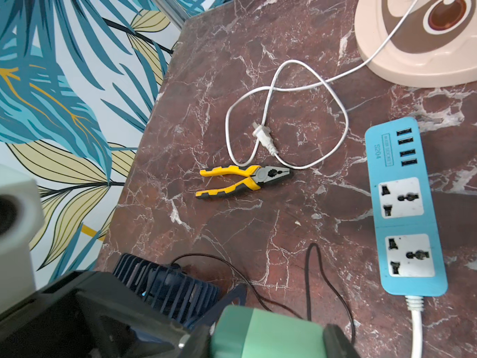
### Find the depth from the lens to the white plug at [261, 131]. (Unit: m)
The camera is 0.347 meters from the white plug at [261, 131].

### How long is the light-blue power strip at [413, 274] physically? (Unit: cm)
15.8 centimeters end to end.

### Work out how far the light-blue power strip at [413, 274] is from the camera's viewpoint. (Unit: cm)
The light-blue power strip at [413, 274] sits about 20.0 centimeters away.

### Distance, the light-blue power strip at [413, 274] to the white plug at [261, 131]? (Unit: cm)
Looks like 25.3 centimeters.

